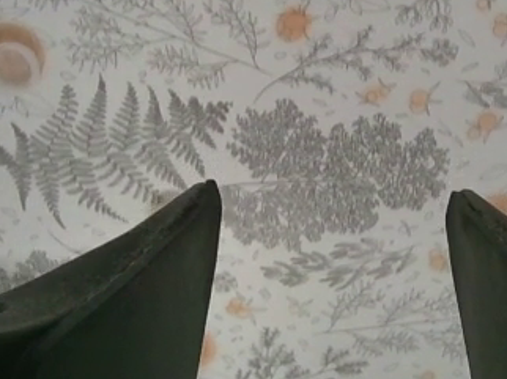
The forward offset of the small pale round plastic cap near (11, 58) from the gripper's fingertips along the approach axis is 188 millimetres.
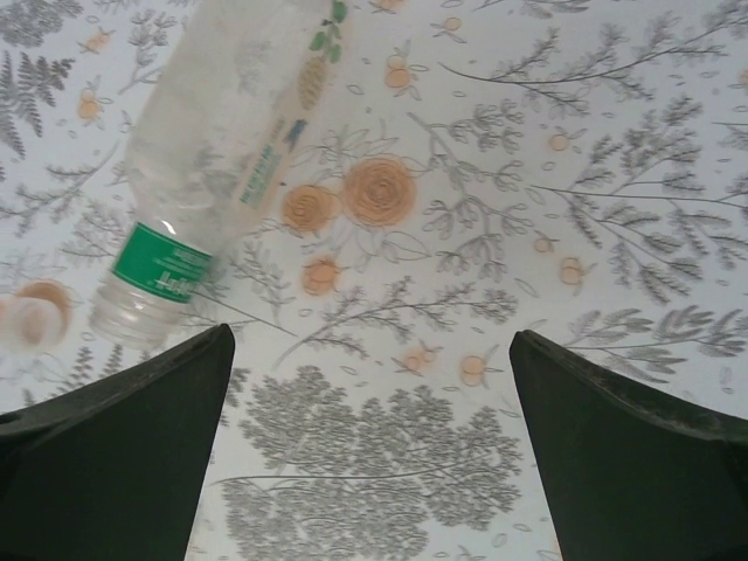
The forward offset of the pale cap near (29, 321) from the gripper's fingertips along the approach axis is 75 millimetres.
